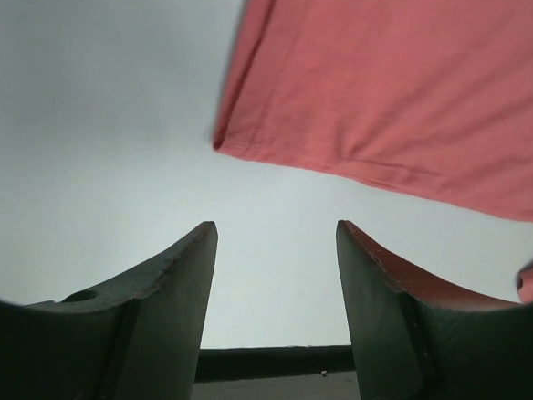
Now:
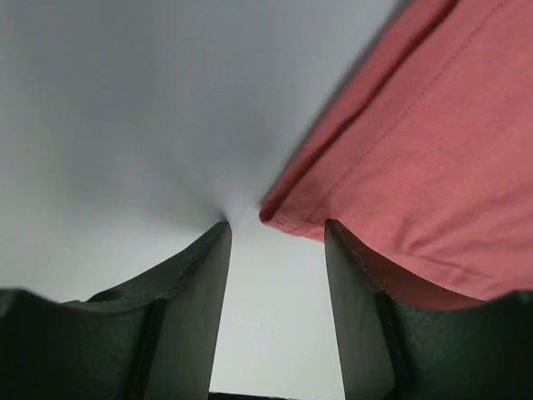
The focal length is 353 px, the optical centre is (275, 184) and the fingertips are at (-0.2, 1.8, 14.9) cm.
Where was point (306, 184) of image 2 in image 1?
[241, 109]
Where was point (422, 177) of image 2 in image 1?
[335, 87]
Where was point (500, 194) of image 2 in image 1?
[411, 91]
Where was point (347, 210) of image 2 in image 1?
[284, 129]
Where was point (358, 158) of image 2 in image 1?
[275, 79]
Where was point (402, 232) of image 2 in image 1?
[338, 141]
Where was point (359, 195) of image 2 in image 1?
[289, 113]
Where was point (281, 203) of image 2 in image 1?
[226, 130]
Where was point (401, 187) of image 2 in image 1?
[321, 100]
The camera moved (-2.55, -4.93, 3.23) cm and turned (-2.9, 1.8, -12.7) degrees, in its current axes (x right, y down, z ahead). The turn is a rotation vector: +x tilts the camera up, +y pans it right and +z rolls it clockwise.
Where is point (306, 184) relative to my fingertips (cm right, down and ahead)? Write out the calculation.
Same point in image 1: (241, 109)
Lens distortion: small
Without the rotation = (241, 109) rotated by (2.9, -1.8, 12.7) degrees = (249, 83)
Disparity in y = 83 - 184 = -101 px
Pixels from centre = 83 - 184 = -101 px
Depth = (focal length × move down - pixels from centre × move ahead) / disparity = (353 × (-4.93) - (-101) × 3.23) / (-101) = (-1740.29 - (-326.23)) / (-101) = -1414.06 / (-101) = 14.0 cm
Right of the camera = (x - centre x) × depth / focal length = (306 - 275) × 14.0 / 353 = 1.2 cm
Down from the camera = (y - centre y) × depth / focal length = (184 - 184) × 14.0 / 353 = 0.0 cm
Offset = (right, down, depth) - fingertips = (1.2, 0.0, 14.0) - (-0.2, 1.8, 14.9) = (1.4, -1.8, -0.9) cm
Between the fingers? no
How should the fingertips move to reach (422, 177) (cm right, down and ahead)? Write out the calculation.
Same point in image 1: (335, 87)
Lens distortion: small
Without the rotation = (335, 87) rotated by (2.9, -1.8, 12.7) degrees = (346, 83)
Disparity in y = 83 - 177 = -94 px
Pixels from centre = 83 - 184 = -101 px
Depth = (focal length × move down - pixels from centre × move ahead) / disparity = (353 × (-4.93) - (-101) × 3.23) / (-94) = (-1740.29 - (-326.23)) / (-94) = -1414.06 / (-94) = 15.0 cm
Right of the camera = (x - centre x) × depth / focal length = (422 - 275) × 15.0 / 353 = 6.2 cm
Down from the camera = (y - centre y) × depth / focal length = (177 - 184) × 15.0 / 353 = -0.3 cm
Offset = (right, down, depth) - fingertips = (6.2, -0.3, 15.0) - (-0.2, 1.8, 14.9) = (6.4, -2.1, 0.1) cm
Between the fingers? no
